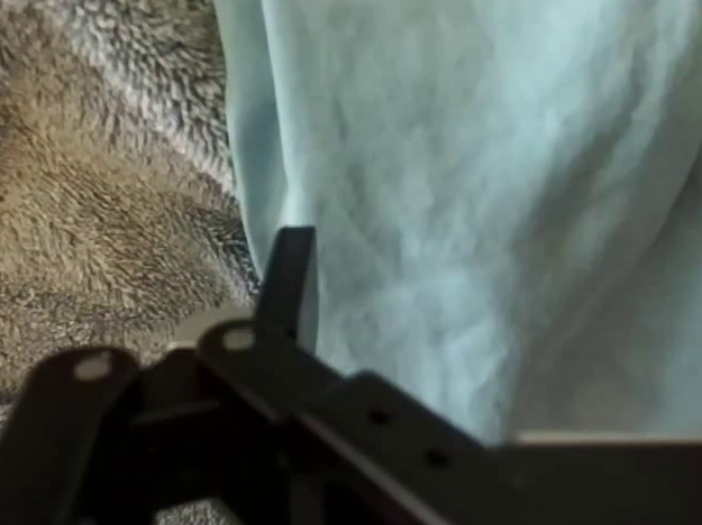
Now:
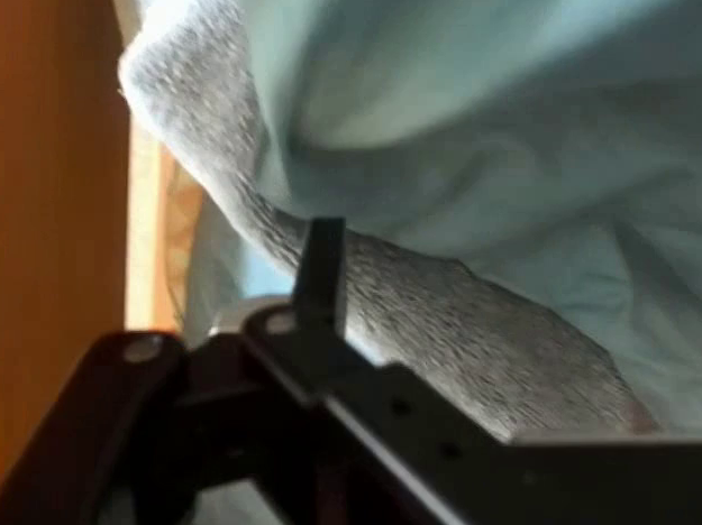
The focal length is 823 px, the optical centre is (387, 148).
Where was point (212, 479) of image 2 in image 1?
on the gripper
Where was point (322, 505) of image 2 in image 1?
on the gripper
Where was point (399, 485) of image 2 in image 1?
on the gripper
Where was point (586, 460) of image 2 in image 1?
on the gripper
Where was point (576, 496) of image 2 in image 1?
on the gripper
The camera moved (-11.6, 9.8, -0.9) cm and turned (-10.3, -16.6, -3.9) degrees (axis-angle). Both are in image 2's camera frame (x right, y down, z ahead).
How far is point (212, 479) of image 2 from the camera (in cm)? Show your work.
In image 1: it moves with the camera, so can't triangulate
Estimated depth: about 11.4 cm
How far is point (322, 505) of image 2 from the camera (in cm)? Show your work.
In image 1: it moves with the camera, so can't triangulate
Estimated depth: about 10.2 cm
